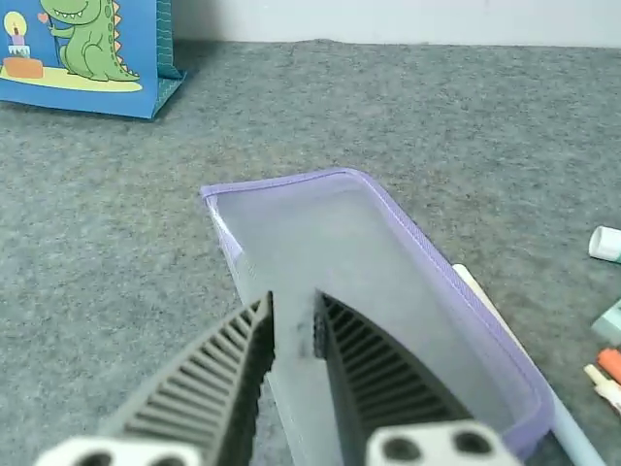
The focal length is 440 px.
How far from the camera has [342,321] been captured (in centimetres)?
11.4

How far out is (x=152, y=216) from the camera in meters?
0.329

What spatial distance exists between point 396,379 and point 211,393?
0.124ft

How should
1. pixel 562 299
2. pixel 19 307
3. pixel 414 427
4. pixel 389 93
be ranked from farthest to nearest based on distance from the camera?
pixel 389 93 → pixel 19 307 → pixel 562 299 → pixel 414 427

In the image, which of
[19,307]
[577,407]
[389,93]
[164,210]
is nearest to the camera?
[577,407]

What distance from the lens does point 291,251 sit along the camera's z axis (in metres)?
0.295

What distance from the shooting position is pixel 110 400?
245 mm

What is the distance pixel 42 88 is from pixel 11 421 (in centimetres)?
29.6

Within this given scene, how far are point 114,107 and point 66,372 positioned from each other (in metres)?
0.240

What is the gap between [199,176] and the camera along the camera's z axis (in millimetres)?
352

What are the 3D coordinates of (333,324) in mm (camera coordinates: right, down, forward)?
(6, 23, 112)

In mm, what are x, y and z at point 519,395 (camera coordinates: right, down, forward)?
(106, 81, 222)

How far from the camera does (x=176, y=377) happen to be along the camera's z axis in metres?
0.087

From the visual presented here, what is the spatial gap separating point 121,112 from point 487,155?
0.315 meters

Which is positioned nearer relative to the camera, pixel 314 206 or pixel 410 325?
pixel 410 325

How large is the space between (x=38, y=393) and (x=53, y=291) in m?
0.070

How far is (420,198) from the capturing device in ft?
1.057

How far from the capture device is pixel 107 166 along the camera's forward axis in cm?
36.7

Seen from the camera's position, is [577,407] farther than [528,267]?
No

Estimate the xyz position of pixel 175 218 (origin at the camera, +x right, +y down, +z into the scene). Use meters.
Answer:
(-0.099, -0.011, 0.325)

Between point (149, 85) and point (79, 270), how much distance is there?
179mm

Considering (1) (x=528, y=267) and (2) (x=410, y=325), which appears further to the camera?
(1) (x=528, y=267)

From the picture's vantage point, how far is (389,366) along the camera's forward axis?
3.77 inches
